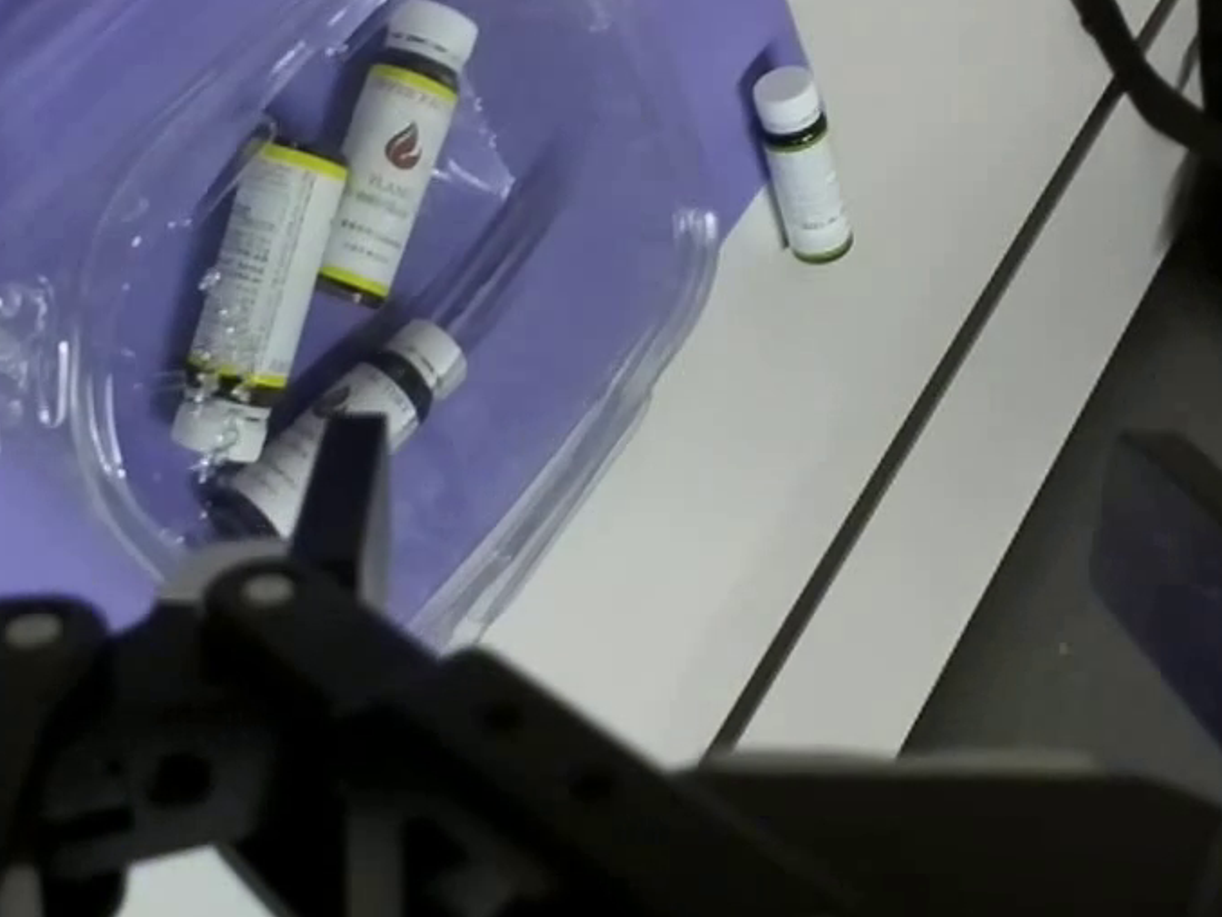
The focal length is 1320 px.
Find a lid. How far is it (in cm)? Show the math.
Location: (428, 27)
Opposite edges: (390, 15), (474, 46)
Size in the image = sqrt((474 - 390)^2 + (46 - 15)^2) = 90 px
Physical size ≈ 2.3 cm
Depth = focal length * physical size / size in the image = 1320 * 2.3 / 90 = 33.7 cm
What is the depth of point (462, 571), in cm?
42.1
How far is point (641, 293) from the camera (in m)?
0.461
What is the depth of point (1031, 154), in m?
0.671
